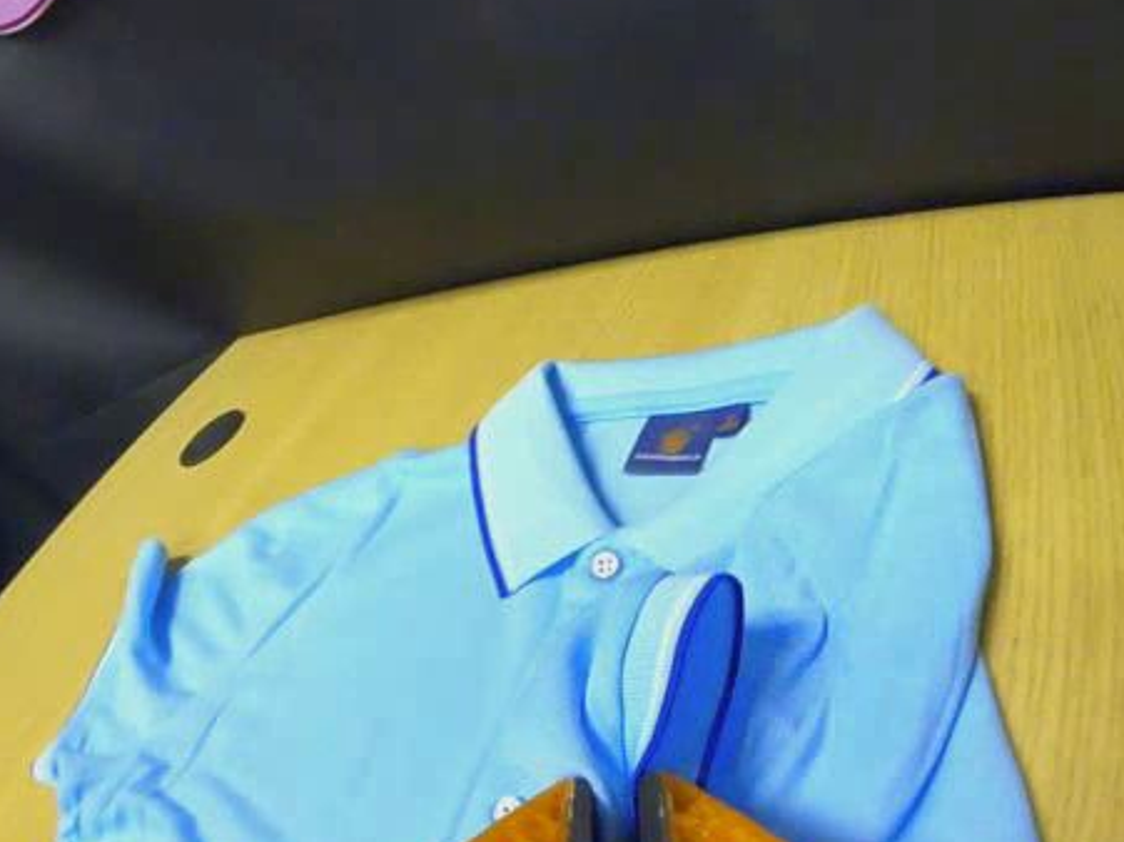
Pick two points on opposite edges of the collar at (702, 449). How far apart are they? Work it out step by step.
True size ≈ 13.3 cm
Edge pixels: (472, 491), (845, 424)
Size in pixels = sqrt((845 - 472)^2 + (491 - 424)^2) = 379 px
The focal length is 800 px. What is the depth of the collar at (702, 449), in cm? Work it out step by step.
Distance = focal length * true size / size in pixels = 800 * 13.3 / 379 = 28.1 cm
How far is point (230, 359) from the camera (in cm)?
53.0
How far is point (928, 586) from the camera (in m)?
0.187
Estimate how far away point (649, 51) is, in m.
0.301
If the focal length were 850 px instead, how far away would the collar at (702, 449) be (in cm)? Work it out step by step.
Distance = focal length * true size / size in pixels = 850 * 13.3 / 379 = 29.8 cm
